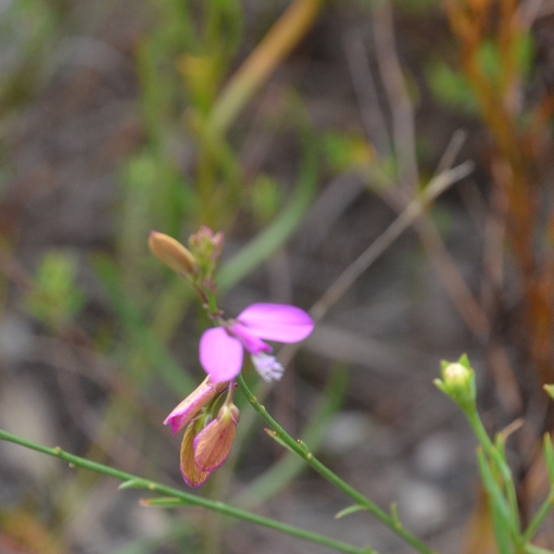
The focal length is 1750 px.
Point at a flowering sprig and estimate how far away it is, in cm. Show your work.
Position in the image: (222, 354)
Edge pixels: (205, 481), (222, 234)
Span in pixels = √((222 − 205)² + (481 − 234)²) = 248 px
Physical span ≈ 2.5 cm
Depth = focal length × physical span / span in pixels = 1750 × 2.5 / 248 = 17.6 cm
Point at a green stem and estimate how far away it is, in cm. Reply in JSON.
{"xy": [177, 494], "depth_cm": 18.4}
